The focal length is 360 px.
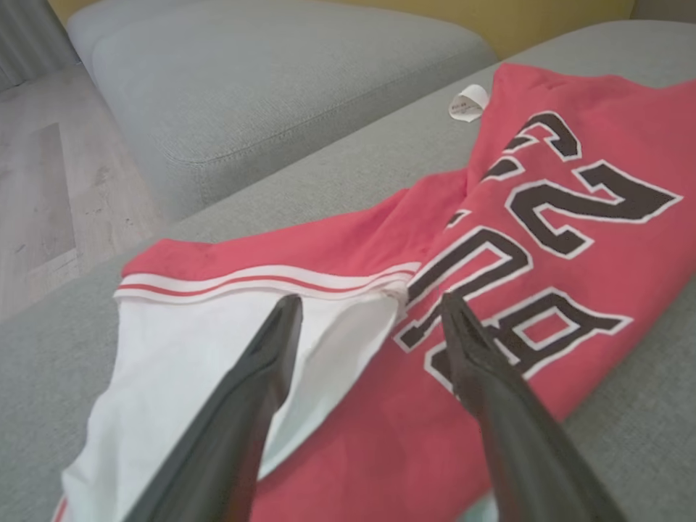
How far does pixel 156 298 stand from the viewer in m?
0.185

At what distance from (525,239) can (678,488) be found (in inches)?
3.80

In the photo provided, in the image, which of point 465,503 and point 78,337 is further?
point 78,337

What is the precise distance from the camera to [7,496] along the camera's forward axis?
140mm

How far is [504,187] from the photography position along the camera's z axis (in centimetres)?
15.5

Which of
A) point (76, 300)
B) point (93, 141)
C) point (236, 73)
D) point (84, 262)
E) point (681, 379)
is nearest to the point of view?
point (681, 379)

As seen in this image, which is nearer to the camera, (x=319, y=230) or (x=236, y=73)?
(x=319, y=230)

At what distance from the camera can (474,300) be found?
4.97 inches

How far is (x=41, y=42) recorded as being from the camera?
2.445m

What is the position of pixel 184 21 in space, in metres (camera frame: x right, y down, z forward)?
(-0.399, -0.587, 0.896)

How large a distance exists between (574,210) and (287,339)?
0.465 feet

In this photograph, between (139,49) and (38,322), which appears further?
(139,49)

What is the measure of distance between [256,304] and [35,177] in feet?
5.265

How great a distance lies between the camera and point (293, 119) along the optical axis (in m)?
0.458

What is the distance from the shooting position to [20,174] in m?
1.355

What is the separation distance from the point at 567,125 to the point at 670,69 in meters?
0.225

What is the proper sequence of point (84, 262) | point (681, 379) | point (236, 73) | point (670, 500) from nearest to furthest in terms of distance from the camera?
point (670, 500) < point (681, 379) < point (236, 73) < point (84, 262)

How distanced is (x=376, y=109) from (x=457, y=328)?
465mm

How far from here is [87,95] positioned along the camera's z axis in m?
1.927

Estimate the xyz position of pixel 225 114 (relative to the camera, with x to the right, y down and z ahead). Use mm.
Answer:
(-154, -185, 463)

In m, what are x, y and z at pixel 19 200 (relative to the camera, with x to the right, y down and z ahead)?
(-1.087, -0.201, 1.204)

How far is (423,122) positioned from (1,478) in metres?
0.335

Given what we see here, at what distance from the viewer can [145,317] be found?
179mm
